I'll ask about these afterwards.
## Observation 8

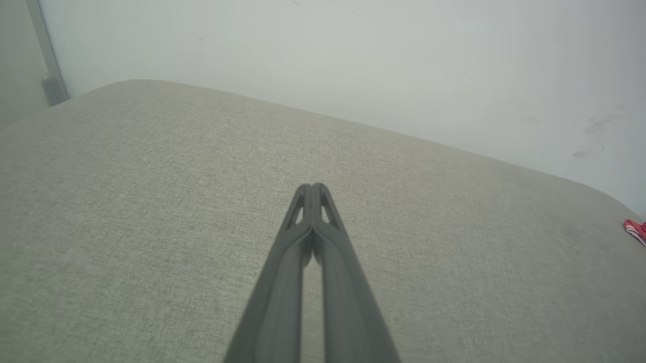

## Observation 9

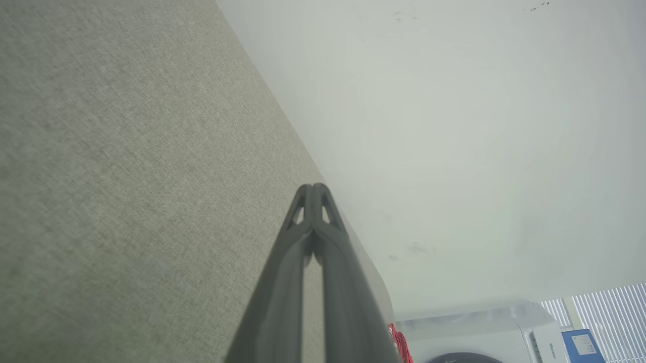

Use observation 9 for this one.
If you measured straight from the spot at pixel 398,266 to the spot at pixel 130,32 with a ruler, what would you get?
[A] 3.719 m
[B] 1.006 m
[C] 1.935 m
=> B
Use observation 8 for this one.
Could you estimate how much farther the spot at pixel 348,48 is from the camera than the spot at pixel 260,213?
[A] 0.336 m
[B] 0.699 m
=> A
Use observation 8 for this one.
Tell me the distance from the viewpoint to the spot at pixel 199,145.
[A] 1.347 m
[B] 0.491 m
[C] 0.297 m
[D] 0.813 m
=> C
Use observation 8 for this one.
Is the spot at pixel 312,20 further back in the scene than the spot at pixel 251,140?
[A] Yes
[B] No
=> A
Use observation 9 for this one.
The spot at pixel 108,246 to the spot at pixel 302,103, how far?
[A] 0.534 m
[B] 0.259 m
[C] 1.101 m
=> A
